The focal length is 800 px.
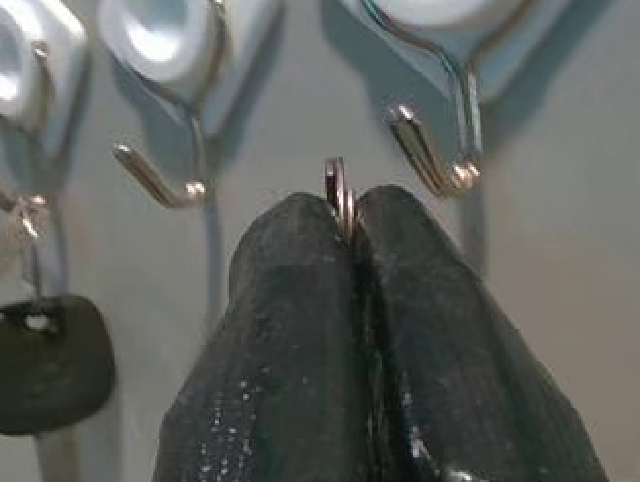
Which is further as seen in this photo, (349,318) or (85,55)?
(85,55)

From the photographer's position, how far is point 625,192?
0.357ft

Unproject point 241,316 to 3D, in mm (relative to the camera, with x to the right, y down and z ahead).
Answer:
(-7, 7, 73)

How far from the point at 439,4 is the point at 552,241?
38 millimetres

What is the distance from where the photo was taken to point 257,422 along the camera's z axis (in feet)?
0.201

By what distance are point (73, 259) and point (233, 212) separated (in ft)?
0.204

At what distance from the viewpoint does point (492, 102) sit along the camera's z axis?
117 mm

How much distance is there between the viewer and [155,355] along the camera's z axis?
0.614 ft

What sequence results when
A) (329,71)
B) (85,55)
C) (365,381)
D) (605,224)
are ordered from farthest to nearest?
1. (85,55)
2. (329,71)
3. (605,224)
4. (365,381)

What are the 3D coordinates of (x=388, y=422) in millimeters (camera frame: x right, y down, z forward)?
(5, 15, 66)

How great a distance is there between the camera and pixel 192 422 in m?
0.064

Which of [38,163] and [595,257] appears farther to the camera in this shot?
[38,163]

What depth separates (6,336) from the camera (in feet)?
0.617

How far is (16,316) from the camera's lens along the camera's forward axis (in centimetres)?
19.0

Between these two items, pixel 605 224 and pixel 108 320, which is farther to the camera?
pixel 108 320

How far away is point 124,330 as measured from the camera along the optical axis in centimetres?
19.3

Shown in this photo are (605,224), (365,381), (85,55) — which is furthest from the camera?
(85,55)

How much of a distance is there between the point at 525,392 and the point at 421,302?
12mm

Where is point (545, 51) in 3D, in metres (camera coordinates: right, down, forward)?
(0.031, -0.027, 0.111)

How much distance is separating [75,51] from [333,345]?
0.130 metres

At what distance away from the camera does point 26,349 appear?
189 mm

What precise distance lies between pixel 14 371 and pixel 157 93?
0.080 metres

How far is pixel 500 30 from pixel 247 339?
62 mm
